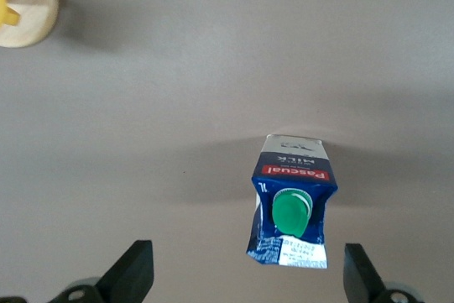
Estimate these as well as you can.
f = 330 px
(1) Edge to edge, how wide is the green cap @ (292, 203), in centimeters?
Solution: 3.0cm
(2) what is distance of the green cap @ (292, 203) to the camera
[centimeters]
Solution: 25.1cm
